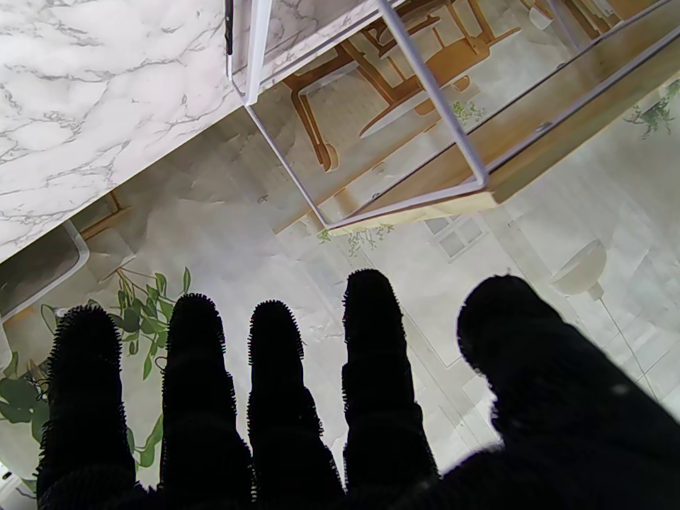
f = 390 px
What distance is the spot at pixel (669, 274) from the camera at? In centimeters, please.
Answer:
86.0 centimetres.
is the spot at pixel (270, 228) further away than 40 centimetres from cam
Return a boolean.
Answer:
True
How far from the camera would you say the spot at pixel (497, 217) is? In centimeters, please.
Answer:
75.4 centimetres.
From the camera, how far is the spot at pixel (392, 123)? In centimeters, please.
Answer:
72.1 centimetres.
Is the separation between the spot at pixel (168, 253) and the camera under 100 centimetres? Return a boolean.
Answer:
True
